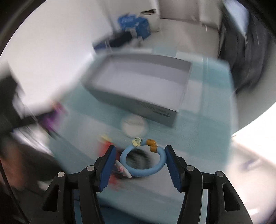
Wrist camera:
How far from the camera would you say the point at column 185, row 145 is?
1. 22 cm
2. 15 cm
2.
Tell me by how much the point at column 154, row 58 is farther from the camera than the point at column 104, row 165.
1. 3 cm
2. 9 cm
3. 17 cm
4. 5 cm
2.
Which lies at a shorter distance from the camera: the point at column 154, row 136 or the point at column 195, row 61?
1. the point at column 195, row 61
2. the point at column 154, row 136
2.
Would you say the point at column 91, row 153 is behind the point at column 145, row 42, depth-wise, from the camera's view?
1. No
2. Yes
1.
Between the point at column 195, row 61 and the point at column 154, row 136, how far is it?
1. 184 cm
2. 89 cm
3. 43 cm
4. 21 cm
4.
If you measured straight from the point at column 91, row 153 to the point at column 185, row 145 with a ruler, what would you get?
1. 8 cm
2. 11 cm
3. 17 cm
3.
